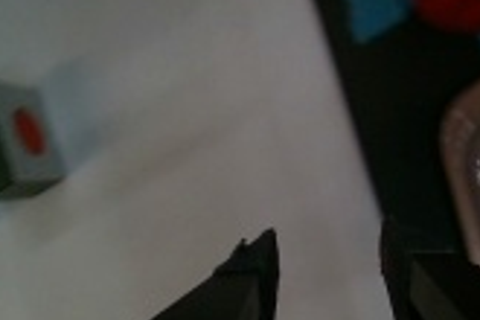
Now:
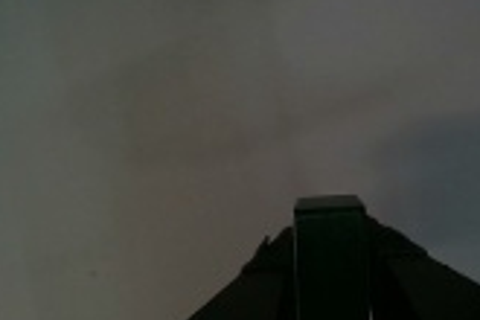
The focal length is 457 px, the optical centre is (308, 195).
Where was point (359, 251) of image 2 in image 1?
moved
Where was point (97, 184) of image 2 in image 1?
[155, 188]
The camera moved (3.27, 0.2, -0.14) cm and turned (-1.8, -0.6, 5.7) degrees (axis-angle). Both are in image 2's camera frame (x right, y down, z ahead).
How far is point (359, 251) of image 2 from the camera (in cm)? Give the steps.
Match in image 1: it moved, so can't triangulate
Estimated depth: about 10.8 cm
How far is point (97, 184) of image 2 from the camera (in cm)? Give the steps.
Match in image 1: (155, 188)
Lens distortion: small
With the camera's turn undone = (155, 188) rotated by (1.8, 0.6, -5.7) degrees = (160, 189)
Parallax in x = 160 - 97 = 63 px
Pixels from centre = 160 - 308 = -148 px
Depth = (focal length * move right - pixels from centre * move ahead) / parallax = (457 * 3.27 - (-148) * (-0.14)) / 63 = (1494.39 - 20.72) / 63 = 1473.67 / 63 = 23.4 cm
